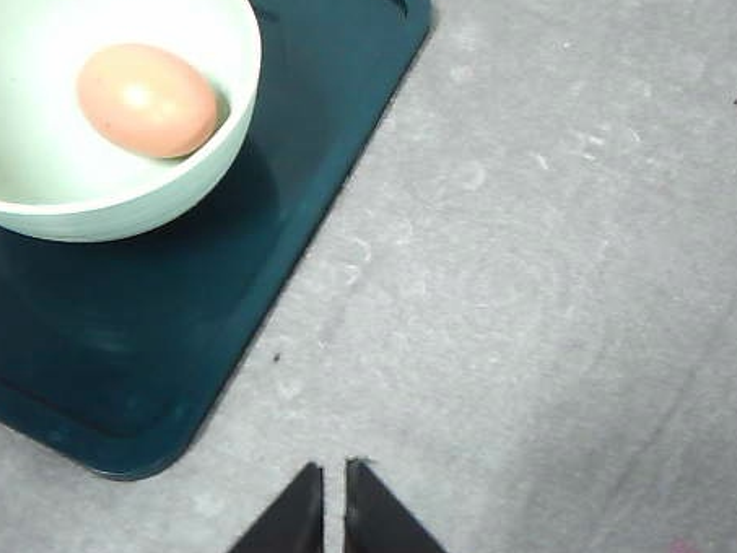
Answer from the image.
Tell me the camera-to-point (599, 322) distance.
293 millimeters.
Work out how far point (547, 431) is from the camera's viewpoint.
272 millimeters.
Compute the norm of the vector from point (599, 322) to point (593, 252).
31 millimeters.
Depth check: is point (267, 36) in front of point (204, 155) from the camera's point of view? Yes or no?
No.
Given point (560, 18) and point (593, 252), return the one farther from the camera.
Point (560, 18).
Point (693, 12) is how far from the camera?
372 millimeters.
